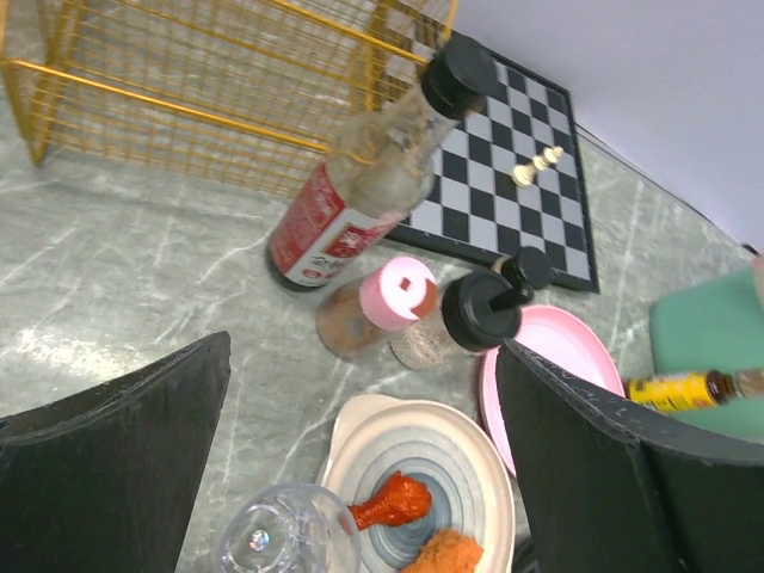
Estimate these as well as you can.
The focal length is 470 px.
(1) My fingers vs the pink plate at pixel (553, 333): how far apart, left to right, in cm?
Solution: Right: 19.6 centimeters
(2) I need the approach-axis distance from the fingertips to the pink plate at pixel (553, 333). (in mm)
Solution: 215 millimeters
